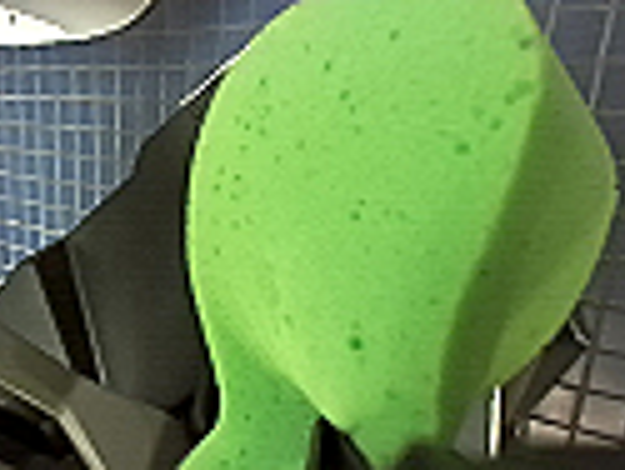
Operator: Of the two, point (117, 47) and point (27, 392), which one is farther back? Return JSON.
Robot: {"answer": "point (117, 47)"}
Operator: Depth to point (147, 372), please. In inches, please. A rough figure will do. Return JSON.
Robot: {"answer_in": 18}
Operator: What's the camera depth reading for point (2, 312) in inches? A rough figure will do. Return JSON.
Robot: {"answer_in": 20}
Operator: What's the as-the-crow-flies distance from point (27, 192) to point (197, 52) in inches? A rough figure will do. Return JSON.
Robot: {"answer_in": 20}
Operator: Point (27, 192) or point (187, 22): which one is nearer the camera? Return JSON.
Robot: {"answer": "point (187, 22)"}
